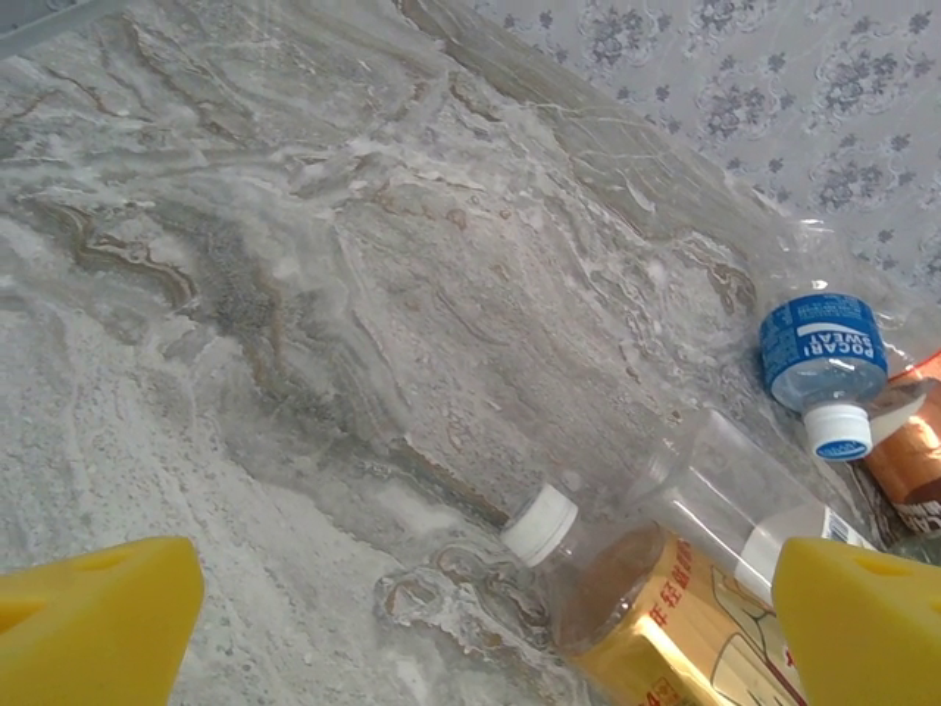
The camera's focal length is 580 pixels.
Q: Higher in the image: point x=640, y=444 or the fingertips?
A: Point x=640, y=444
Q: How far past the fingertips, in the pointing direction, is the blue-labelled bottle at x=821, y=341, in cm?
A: 23 cm
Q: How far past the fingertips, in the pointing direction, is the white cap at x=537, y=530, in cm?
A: 10 cm
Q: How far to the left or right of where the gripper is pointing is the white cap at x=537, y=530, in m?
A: Right 0.02 m
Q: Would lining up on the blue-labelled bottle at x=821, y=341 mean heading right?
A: Yep
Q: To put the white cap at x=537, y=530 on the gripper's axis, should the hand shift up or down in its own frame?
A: Down
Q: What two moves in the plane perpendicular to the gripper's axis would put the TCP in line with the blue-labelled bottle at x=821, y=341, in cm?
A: Right 19 cm / down 6 cm
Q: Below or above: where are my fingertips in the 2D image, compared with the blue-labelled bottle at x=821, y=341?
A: Below
